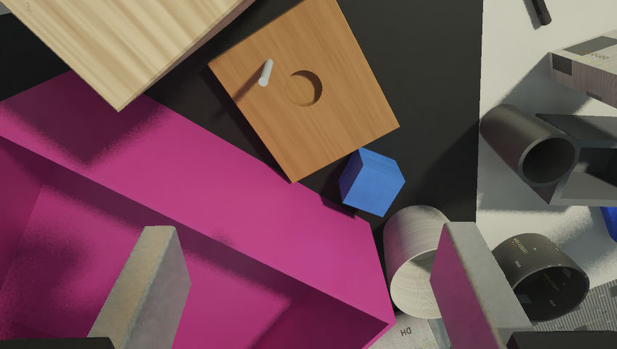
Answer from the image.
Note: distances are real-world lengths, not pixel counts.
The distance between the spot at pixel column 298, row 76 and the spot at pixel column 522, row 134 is 173 millimetres.
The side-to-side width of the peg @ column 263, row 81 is 6 millimetres.
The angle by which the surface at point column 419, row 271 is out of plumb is 8°.
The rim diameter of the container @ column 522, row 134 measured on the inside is 37 millimetres.
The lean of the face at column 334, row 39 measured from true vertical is 90°.
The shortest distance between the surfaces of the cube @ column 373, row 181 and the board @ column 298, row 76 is 4 millimetres.
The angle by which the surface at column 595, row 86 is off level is 90°.
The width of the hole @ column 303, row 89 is 29 millimetres.
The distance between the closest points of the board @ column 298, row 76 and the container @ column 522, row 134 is 74 millimetres.
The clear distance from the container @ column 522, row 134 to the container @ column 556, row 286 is 107 millimetres.
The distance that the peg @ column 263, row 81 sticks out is 54 millimetres.
